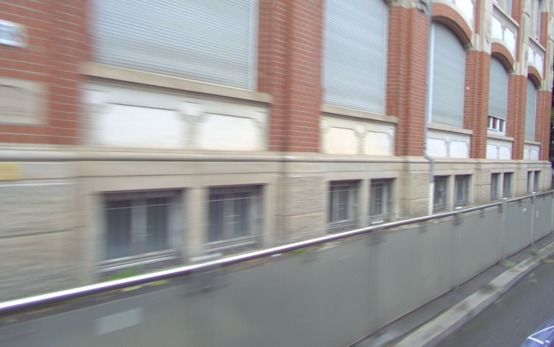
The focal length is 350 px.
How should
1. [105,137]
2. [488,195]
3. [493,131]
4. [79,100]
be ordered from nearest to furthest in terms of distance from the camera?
[79,100]
[105,137]
[488,195]
[493,131]

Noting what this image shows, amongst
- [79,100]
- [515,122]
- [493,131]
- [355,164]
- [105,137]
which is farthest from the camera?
[515,122]

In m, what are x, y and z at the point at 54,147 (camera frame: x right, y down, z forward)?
(-2.07, -0.23, 3.16)

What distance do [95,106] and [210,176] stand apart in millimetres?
1547

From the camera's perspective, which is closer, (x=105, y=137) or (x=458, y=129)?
(x=105, y=137)

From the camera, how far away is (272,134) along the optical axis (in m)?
5.27

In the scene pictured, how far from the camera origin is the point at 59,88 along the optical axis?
3.27 meters

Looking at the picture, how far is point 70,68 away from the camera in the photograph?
3333mm

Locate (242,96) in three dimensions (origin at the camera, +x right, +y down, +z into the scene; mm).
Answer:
(-480, -1037, 4854)

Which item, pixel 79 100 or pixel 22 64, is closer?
pixel 22 64

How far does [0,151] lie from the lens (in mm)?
2831

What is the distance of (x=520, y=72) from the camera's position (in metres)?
13.9

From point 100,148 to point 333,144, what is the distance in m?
4.04

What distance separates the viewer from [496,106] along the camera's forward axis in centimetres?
1291

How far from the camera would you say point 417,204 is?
7.99 meters

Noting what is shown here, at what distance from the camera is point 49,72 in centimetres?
310

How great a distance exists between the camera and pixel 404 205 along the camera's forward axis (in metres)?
7.87

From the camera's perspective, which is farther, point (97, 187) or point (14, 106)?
point (97, 187)

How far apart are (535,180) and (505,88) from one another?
473cm

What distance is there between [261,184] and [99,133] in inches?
91.7

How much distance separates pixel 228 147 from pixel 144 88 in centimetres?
137

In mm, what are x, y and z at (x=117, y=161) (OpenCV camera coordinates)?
(-1686, -124, 3623)

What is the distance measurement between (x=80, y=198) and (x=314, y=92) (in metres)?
3.72
